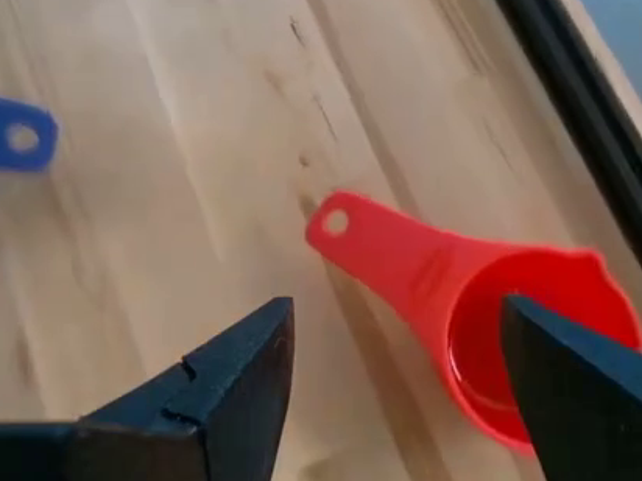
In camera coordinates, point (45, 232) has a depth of 0.243 m.
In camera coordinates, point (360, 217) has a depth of 0.202 m.
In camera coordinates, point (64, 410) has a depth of 0.225 m.
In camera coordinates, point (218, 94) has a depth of 0.257 m.
